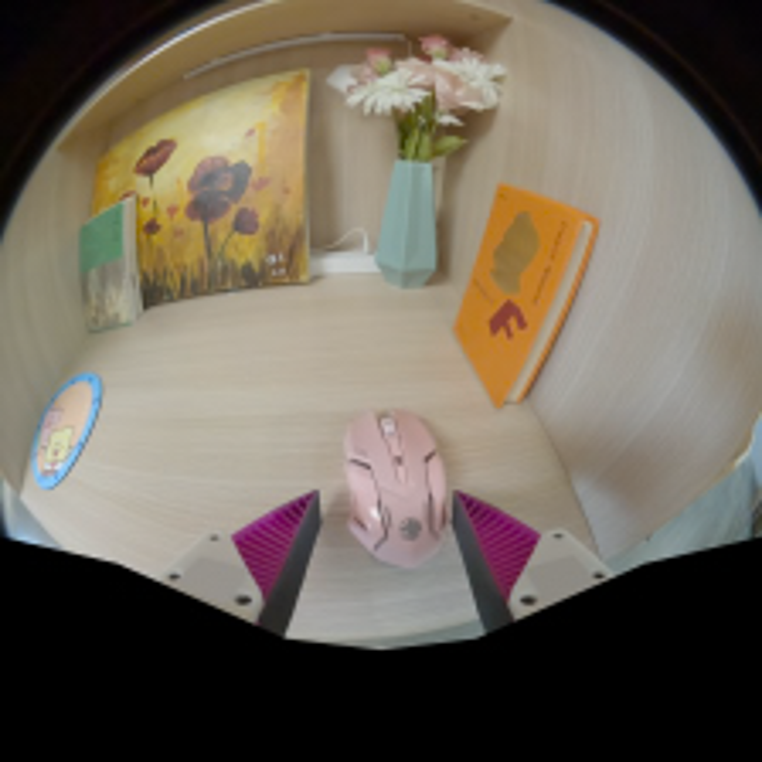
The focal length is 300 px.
> If the camera swivels sideways, in which direction, left or right, is the flower painting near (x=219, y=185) lost before it is ever centred?
right
> If the flower painting were slid sideways to the nearer side edge of the photo, which edge would it reach, right or left?
left
